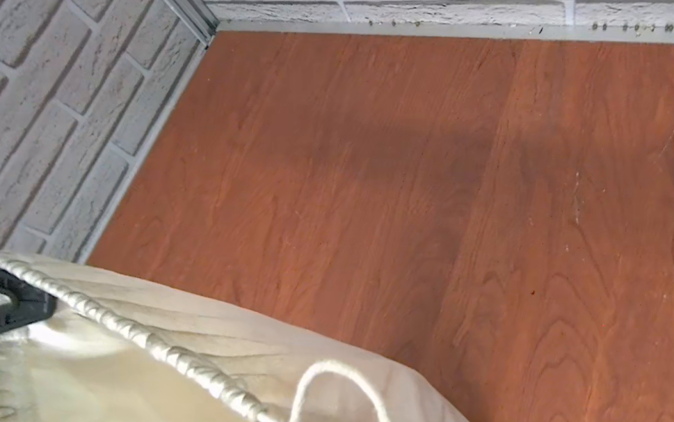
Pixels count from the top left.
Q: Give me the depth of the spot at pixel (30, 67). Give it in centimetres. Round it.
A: 71 centimetres
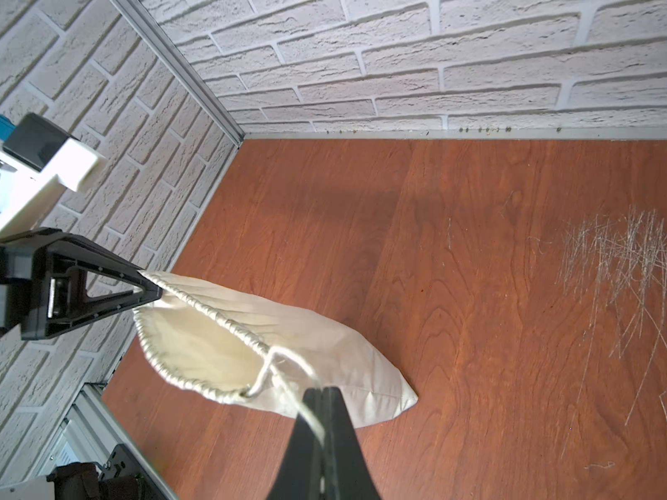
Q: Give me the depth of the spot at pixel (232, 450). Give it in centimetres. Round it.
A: 45 centimetres
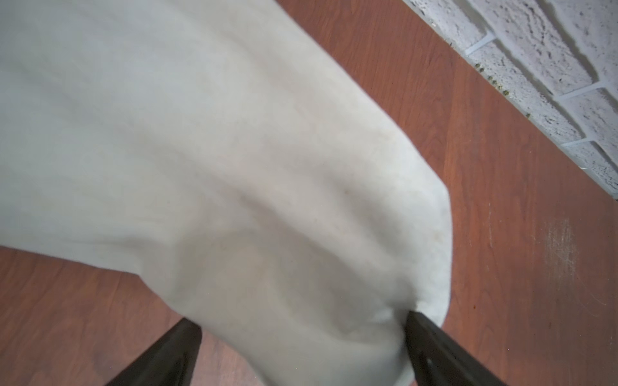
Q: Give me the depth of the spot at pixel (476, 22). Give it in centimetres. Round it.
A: 27 centimetres
